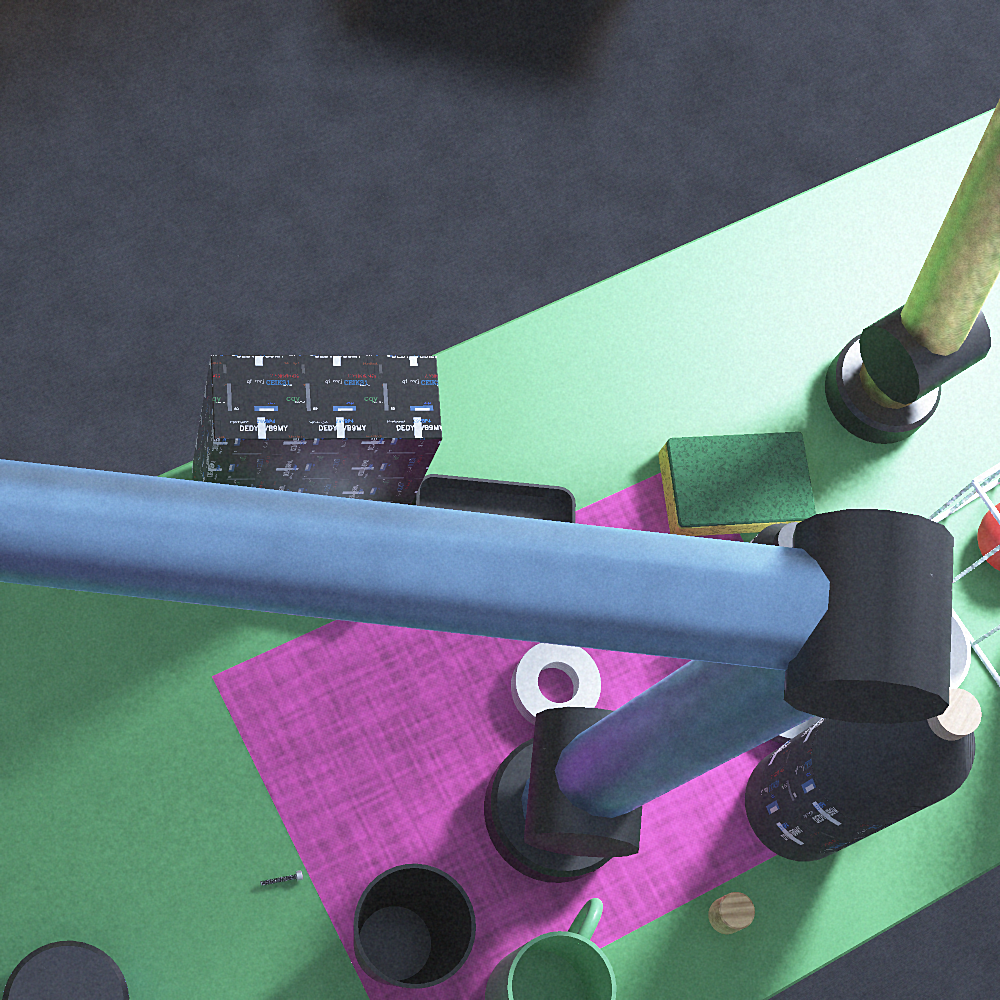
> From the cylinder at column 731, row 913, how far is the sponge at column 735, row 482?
Approximately 0.33 meters.
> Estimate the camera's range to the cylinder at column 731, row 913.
Close to 1.56 meters.
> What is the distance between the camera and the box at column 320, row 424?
It's 1.42 meters away.
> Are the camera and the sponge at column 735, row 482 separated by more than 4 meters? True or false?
false
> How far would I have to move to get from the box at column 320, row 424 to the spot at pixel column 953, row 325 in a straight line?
Approximately 0.49 meters.
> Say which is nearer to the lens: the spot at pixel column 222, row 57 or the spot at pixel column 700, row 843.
Pretty sure it's the spot at pixel column 700, row 843.
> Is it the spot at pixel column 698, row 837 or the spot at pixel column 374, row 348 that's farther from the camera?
That would be the spot at pixel column 374, row 348.
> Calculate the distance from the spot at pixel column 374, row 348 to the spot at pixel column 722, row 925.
Estimated: 1.24 meters.
